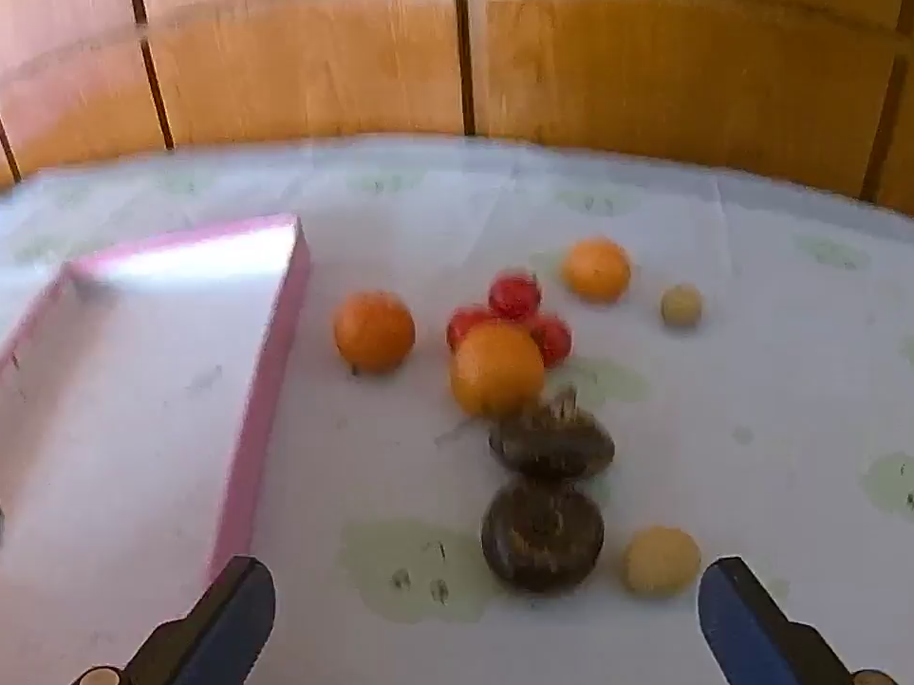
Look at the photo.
Horizontal move in the image needed to bring the shallow pink-edged tray @ (116, 429) to the round fruit @ (374, 326): right.
Toward the shallow pink-edged tray @ (116, 429), the orange @ (595, 270) must move in the image in this vertical direction: down.
compared to the dark fruit @ (543, 536), the round fruit @ (374, 326) is more to the left in this shot.
The side of the image the orange @ (595, 270) must move toward to reach the round fruit @ (374, 326) is the left.
toward the orange @ (595, 270), the camera-relative depth direction for the dark fruit @ (543, 536): farther
